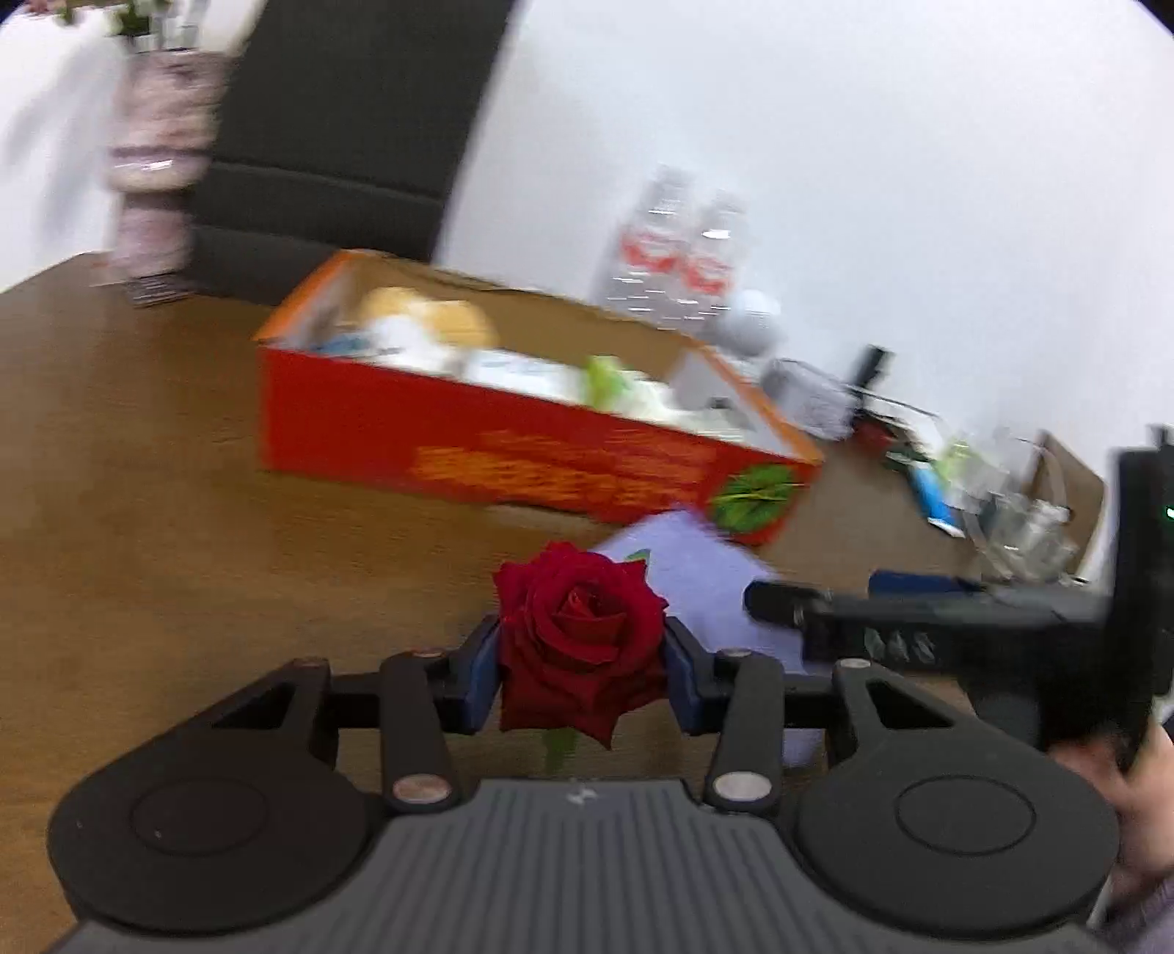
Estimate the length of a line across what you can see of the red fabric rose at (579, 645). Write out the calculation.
Real span ≈ 4.4 cm
Edges: (579, 730), (580, 550)
Span in the image = √((580 - 579)² + (730 - 550)²) = 180 px
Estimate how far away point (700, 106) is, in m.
0.485
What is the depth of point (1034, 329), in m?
0.697
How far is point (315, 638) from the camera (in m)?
0.177
